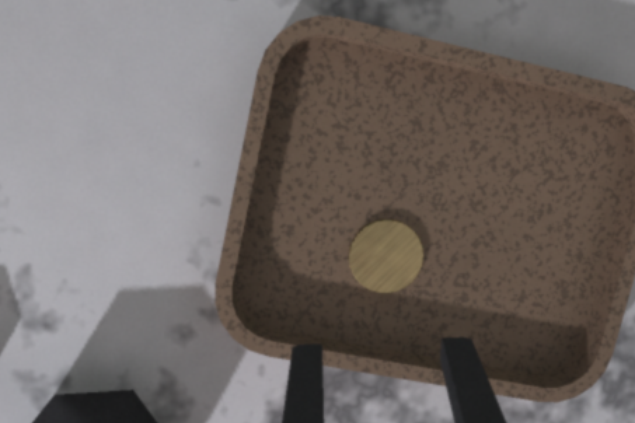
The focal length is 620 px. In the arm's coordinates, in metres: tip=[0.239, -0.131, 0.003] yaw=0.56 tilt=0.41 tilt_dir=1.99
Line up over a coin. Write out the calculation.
Coin: at (386, 255)
Spot straight below the gripper: (348, 269)
Offset right in the picture ≈ 0.011 m
Offset up in the picture ≈ 0.004 m
Picture right, in the arm's axes = (cos(yaw), sin(yaw)) = (cos(0.56), sin(0.56)) = (0.847, 0.531)
Picture up, in the arm's axes = (-sin(yaw), cos(yaw)) = (-0.531, 0.847)
Move = offset right × picture right + offset up × picture up = 0.011 × (0.847, 0.531) + 0.004 × (-0.531, 0.847) = (0.007, 0.009) m
New position = tip + move = (0.239, -0.131) + (0.007, 0.009) = (0.246, -0.122) m
Distance to move = √(0.007² + 0.009²) = 0.011 m
Lined up already (within 0.02 m)? 0.011 < 0.02, so yes
